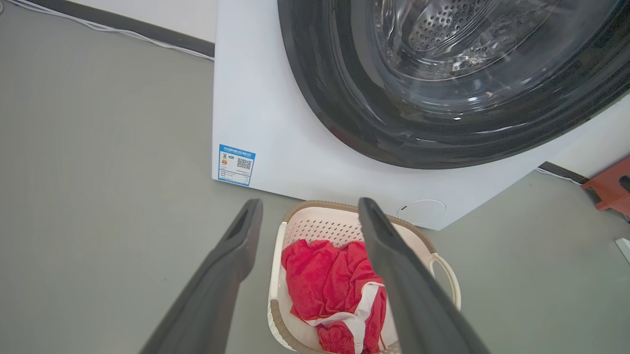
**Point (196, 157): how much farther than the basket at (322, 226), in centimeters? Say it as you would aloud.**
Nine centimetres.

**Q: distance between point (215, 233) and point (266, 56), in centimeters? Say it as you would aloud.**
Thirty-five centimetres.

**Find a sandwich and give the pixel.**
No sandwich visible.

